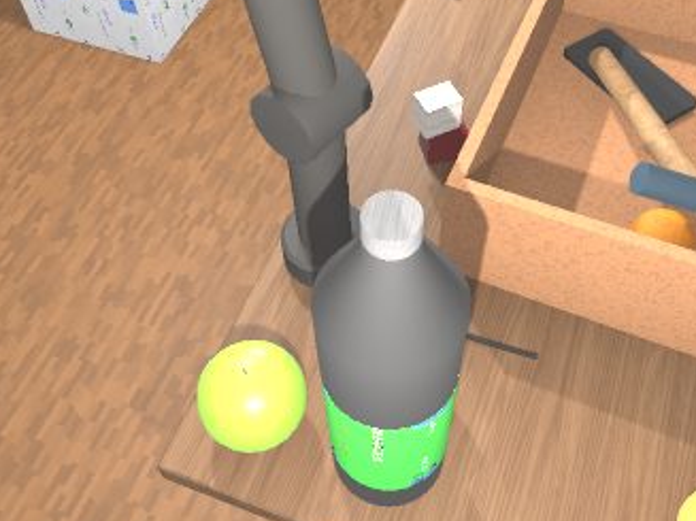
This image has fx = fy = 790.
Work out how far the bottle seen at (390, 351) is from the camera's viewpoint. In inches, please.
Approx. 15.9 in.
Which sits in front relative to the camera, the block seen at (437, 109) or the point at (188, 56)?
The block seen at (437, 109).
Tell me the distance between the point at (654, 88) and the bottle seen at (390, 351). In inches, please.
Approx. 22.1 in.
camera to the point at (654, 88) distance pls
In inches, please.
Approx. 32.2 in.
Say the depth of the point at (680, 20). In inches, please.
Approx. 33.4 in.
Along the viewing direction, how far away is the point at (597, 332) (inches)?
Approx. 26.7 in.
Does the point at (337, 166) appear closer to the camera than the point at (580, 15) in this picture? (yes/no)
Yes.
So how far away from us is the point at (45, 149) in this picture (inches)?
Approx. 71.0 in.
